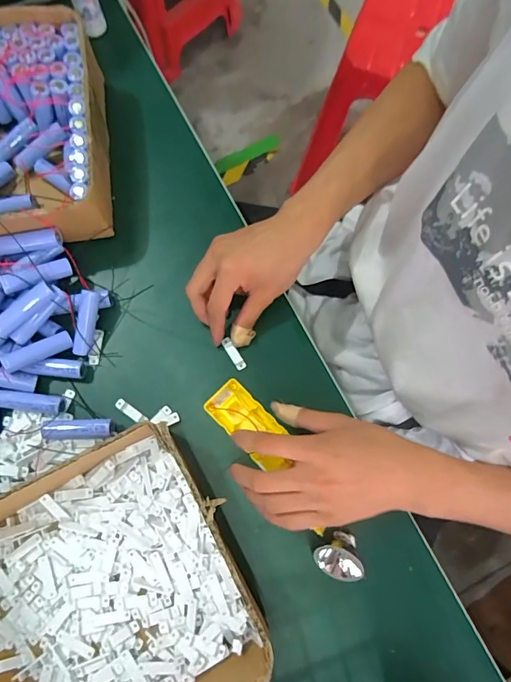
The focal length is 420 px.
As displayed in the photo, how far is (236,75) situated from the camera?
4.744 feet

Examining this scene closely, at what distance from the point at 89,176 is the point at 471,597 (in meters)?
1.256

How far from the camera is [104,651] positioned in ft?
1.183

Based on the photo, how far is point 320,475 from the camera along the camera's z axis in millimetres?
325

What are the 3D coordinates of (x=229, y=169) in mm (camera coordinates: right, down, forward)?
(-82, -534, 1341)

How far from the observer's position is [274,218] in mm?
416

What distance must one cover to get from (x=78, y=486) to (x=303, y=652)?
0.257m

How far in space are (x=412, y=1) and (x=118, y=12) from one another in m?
0.704

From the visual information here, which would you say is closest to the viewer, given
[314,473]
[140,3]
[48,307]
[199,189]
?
[314,473]

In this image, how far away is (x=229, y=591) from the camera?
13.72 inches

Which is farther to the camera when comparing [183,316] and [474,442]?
[183,316]

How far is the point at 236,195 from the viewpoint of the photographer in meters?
1.345

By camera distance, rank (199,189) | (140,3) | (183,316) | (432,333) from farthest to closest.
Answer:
(140,3) → (199,189) → (183,316) → (432,333)

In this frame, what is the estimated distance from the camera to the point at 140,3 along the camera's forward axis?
4.065ft

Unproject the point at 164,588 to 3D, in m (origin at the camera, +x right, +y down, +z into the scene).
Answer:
(-0.082, 0.222, 0.367)

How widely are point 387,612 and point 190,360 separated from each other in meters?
0.306

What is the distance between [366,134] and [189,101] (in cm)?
116.3

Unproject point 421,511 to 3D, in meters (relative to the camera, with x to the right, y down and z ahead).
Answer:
(0.132, 0.137, 0.334)

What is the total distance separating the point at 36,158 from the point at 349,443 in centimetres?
44.2

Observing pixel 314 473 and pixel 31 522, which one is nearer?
pixel 314 473

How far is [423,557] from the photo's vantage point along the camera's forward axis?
39.9cm

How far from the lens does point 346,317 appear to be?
0.538 metres

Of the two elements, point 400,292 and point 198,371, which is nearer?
point 400,292
